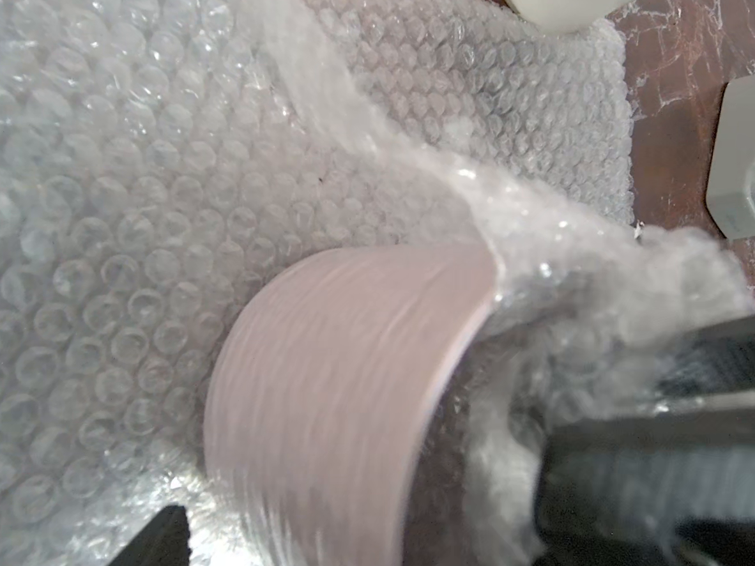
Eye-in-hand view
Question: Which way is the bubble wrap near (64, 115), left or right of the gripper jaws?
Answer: For alignment with the bubble wrap near (64, 115), the direction of travel is left.

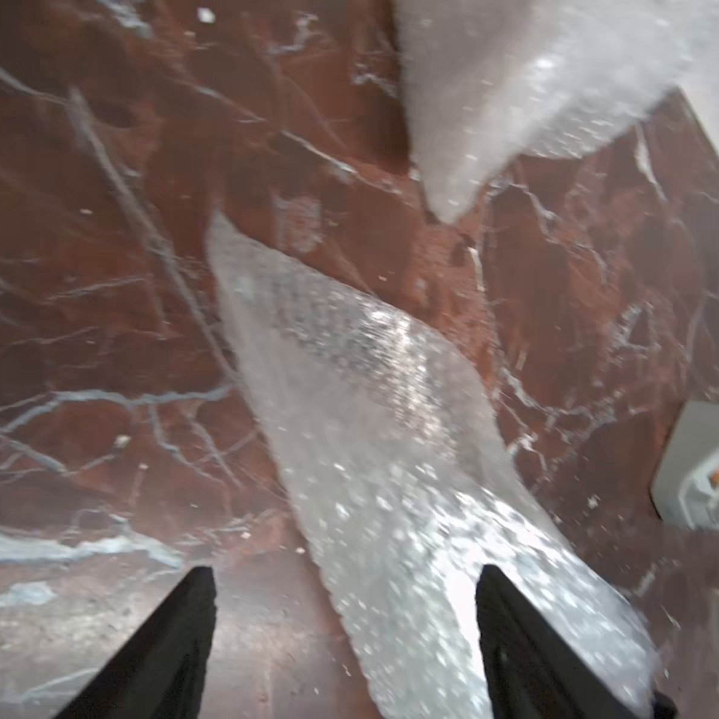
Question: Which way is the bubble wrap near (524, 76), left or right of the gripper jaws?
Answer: For alignment with the bubble wrap near (524, 76), the direction of travel is right.

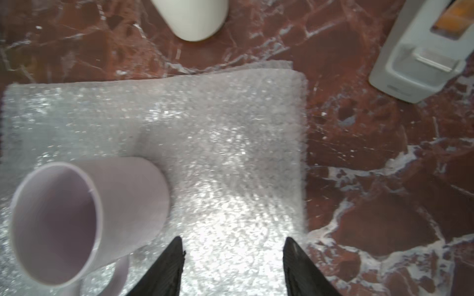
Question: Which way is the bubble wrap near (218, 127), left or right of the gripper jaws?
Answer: For alignment with the bubble wrap near (218, 127), the direction of travel is left.

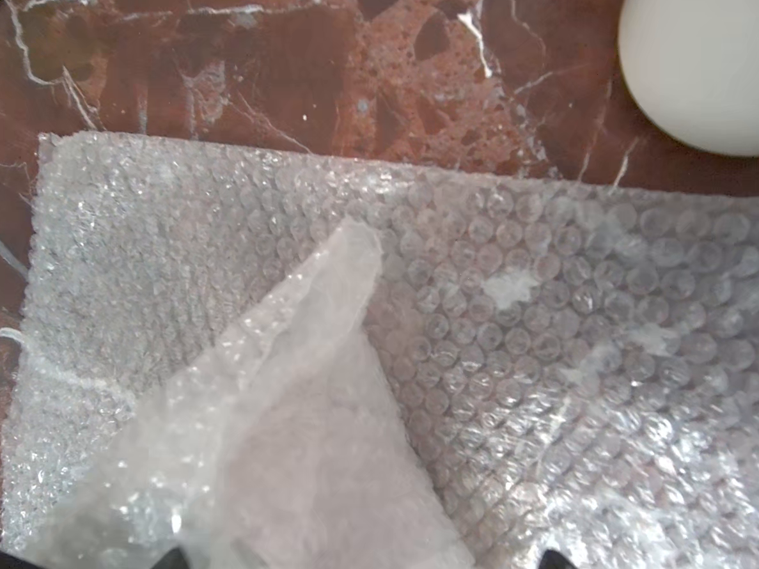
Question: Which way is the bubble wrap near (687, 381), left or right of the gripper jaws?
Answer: For alignment with the bubble wrap near (687, 381), the direction of travel is right.

